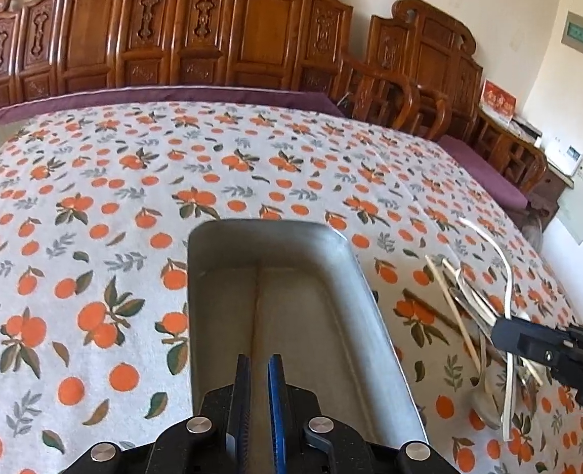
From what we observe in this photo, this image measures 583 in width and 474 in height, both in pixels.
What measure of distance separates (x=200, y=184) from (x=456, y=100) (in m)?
1.57

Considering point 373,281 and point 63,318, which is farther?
point 373,281

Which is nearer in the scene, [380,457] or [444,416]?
[380,457]

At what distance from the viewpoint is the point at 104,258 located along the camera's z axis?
9.54 inches

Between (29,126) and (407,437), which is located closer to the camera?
(407,437)

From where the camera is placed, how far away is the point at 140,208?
0.30 metres

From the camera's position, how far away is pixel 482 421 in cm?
20.2

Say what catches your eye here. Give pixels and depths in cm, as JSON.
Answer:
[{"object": "tray", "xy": [210, 307], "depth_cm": 22.9}]

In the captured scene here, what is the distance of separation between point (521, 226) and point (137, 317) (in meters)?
1.50

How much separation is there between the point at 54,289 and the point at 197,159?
255 millimetres

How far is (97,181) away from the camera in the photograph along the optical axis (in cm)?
32.5

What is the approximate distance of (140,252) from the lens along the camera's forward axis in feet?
0.84

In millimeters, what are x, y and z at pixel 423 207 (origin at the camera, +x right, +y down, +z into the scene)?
(203, -50, 449)

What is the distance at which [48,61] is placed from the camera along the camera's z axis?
84.1cm

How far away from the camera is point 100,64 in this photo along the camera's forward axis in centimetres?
93.7

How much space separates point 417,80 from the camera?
129.1cm

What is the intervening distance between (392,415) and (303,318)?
0.345 ft

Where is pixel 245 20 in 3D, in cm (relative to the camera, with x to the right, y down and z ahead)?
(-15.4, -88.1, 102.2)
